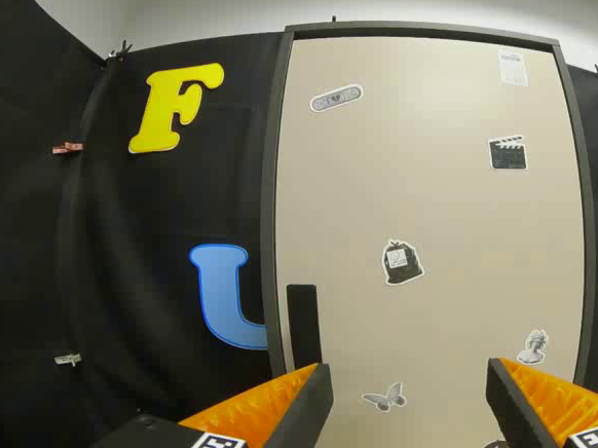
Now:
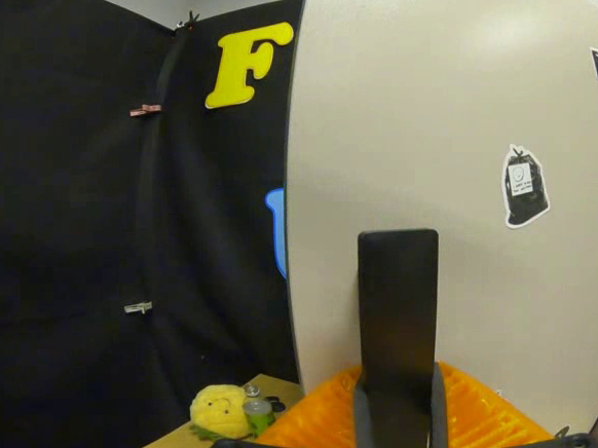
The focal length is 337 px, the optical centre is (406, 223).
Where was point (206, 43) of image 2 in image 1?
[134, 78]
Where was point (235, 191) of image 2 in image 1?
[157, 244]
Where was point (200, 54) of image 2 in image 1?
[128, 91]
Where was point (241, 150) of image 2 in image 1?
[164, 201]
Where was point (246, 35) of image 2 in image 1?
[176, 74]
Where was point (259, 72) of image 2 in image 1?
[186, 117]
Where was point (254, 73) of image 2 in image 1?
[180, 118]
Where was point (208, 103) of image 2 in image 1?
[131, 146]
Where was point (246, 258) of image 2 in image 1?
[170, 313]
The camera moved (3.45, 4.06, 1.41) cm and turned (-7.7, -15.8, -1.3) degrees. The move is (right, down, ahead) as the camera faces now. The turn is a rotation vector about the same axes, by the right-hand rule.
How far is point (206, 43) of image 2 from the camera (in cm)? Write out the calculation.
Match in image 1: (134, 78)
Lens distortion: too large to triangulate
Estimated depth ≈ 82.0 cm
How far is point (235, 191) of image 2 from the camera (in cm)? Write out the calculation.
Match in image 1: (157, 244)
Lens distortion: too large to triangulate
Estimated depth ≈ 81.9 cm
